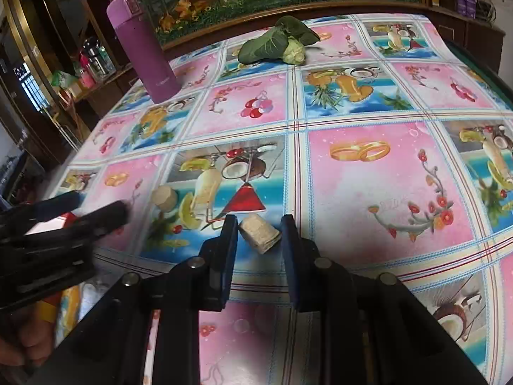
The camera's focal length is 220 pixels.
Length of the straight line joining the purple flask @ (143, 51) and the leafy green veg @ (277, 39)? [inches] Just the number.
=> 9.0
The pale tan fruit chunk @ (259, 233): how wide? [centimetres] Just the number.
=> 1.7
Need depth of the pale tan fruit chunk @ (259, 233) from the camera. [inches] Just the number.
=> 4.9
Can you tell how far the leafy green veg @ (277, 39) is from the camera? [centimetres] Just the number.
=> 30.1
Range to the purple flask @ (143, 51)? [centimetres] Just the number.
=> 30.1
